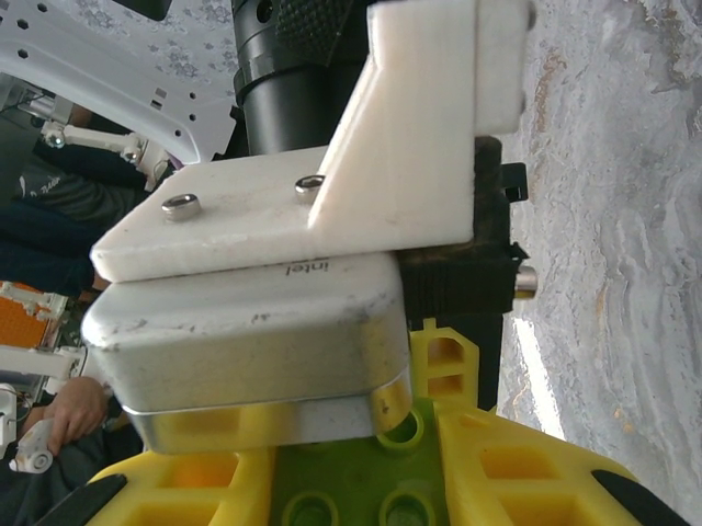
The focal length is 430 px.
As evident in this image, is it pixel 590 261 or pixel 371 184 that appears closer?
pixel 371 184

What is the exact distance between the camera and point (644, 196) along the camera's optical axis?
23.2 centimetres

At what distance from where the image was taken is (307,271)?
5.4cm

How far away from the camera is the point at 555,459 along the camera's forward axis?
2.55 inches

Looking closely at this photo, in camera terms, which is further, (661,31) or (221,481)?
(661,31)

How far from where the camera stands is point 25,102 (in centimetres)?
81.1

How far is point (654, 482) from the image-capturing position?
19.1 centimetres

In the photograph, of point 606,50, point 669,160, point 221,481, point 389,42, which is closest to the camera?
point 389,42

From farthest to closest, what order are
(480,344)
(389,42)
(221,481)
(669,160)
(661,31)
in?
(661,31)
(669,160)
(480,344)
(221,481)
(389,42)

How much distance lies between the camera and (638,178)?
0.778 feet

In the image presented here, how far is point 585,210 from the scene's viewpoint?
25.6 cm

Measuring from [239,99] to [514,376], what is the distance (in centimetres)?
21.8

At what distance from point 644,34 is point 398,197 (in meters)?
0.30

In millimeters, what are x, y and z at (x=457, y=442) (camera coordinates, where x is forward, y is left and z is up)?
(70, -17, -29)

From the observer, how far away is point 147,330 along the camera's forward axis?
0.05m

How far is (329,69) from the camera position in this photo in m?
0.12

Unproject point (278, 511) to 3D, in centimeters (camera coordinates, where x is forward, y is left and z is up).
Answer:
(7.1, 1.2, -4.1)

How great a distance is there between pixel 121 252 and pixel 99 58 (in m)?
0.35

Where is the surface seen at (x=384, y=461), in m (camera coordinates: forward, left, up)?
(0.074, -0.006, -0.035)

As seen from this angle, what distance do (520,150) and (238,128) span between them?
24.2cm

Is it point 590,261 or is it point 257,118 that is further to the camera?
point 590,261

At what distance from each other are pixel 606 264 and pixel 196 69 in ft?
2.16

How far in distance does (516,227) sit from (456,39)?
0.866 ft
